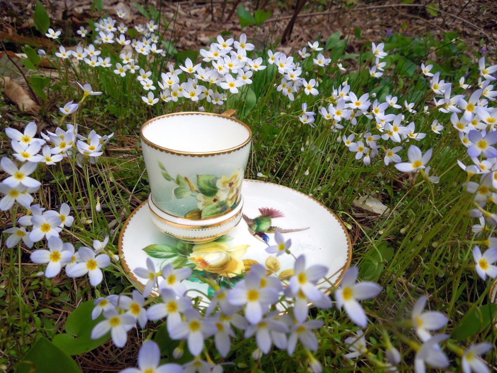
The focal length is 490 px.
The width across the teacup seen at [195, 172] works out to 66 millimetres.
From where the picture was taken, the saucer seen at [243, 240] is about 268 millimetres away.
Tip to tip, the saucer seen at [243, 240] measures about 120 millimetres.
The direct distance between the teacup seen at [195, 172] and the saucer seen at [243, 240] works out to 54 millimetres.
